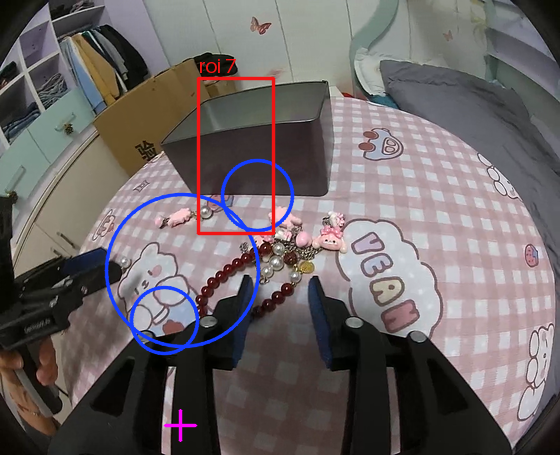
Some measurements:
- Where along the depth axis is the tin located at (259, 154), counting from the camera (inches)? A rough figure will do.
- 6 inches
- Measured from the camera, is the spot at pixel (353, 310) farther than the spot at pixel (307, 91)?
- no
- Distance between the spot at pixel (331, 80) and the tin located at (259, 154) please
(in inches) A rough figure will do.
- 52 inches
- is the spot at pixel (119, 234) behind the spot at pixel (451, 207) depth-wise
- yes
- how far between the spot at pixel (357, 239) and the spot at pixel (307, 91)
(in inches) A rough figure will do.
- 5 inches
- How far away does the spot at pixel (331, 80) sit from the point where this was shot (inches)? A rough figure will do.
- 43 inches
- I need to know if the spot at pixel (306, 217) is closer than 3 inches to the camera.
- no
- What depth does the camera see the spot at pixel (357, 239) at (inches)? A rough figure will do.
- 6 inches
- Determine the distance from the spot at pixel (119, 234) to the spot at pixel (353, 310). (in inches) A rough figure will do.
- 10 inches
